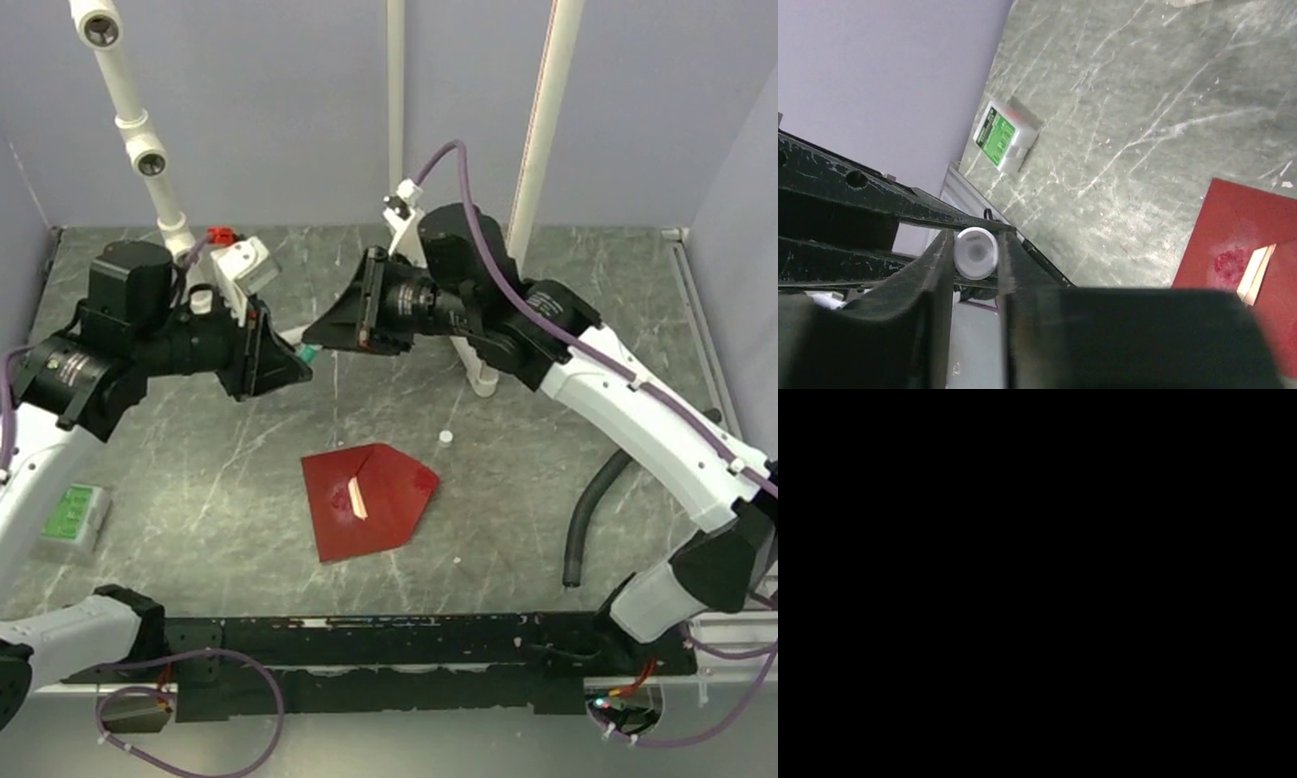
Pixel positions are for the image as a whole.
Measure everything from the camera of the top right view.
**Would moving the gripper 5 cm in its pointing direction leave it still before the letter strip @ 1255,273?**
yes

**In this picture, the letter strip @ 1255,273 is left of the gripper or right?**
right

